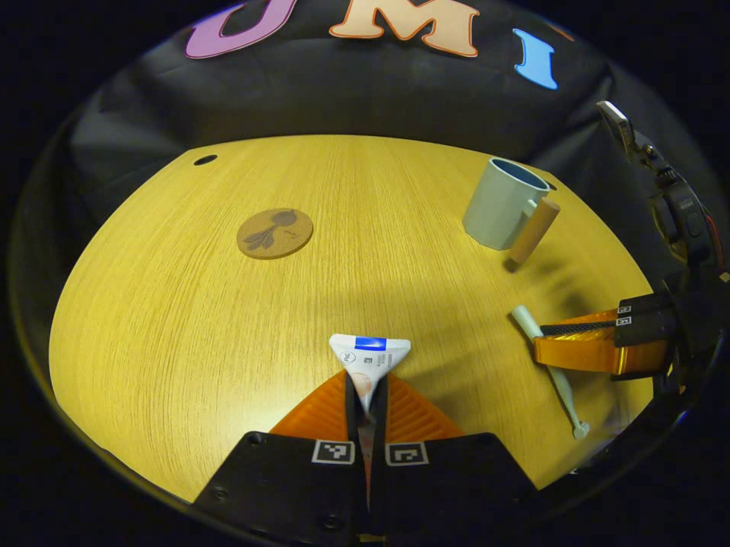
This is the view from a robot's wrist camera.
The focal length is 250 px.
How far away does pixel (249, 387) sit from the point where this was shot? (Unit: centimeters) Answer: It's roughly 14 centimeters from the lens.
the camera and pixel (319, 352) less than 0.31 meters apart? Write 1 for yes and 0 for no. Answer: 1
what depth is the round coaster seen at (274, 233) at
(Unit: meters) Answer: It's roughly 0.24 meters from the lens.
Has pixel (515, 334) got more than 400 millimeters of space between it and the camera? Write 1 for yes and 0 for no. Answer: 0
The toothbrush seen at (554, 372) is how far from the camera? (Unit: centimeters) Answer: It's roughly 14 centimeters from the lens.
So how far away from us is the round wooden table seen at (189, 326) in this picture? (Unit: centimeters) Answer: 16 centimeters or so.
